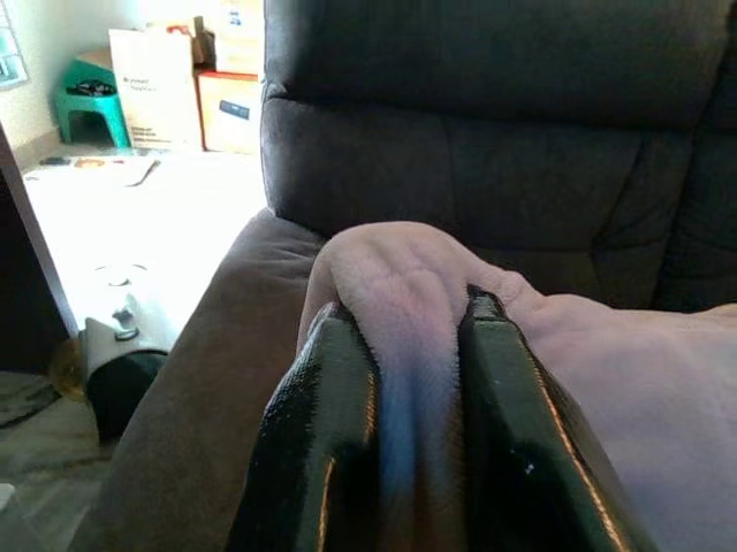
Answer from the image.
Which one is closer up, point (369, 336) or point (521, 300)? point (369, 336)
Estimate how far from the lens point (557, 27) is. Measure in centimeters. 61.0 cm
please estimate depth for point (693, 377)
Measure in centimeters. 9.8 cm
